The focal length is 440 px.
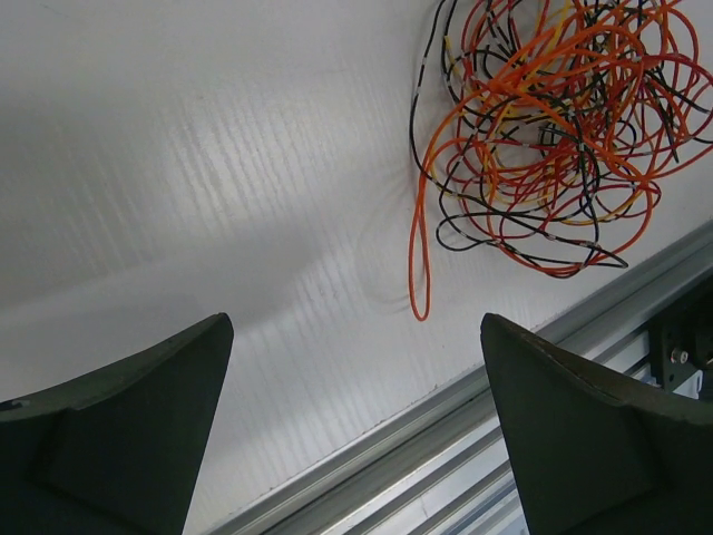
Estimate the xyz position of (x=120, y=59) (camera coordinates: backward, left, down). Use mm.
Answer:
(-150, 79, -77)

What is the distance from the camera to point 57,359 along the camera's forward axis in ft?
0.526

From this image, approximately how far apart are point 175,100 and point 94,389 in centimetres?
11.7

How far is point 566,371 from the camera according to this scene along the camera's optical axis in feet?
0.296

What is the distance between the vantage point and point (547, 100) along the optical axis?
207 mm

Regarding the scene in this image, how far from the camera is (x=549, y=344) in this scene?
108 millimetres

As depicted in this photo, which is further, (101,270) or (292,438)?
(292,438)

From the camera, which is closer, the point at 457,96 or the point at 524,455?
the point at 524,455

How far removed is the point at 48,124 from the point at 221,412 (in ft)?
0.421

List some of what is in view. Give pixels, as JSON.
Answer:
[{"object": "cables", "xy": [546, 123]}]

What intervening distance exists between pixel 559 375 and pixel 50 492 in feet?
0.305

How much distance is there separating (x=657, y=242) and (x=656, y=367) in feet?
0.326

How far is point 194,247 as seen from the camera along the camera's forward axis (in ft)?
0.565

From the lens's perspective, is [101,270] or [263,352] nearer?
[101,270]

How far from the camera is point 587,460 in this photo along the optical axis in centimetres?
7.9

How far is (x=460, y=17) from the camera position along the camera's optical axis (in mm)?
200

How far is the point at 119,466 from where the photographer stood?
8.2 centimetres

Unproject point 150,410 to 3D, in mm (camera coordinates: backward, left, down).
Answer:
(-93, 43, 28)
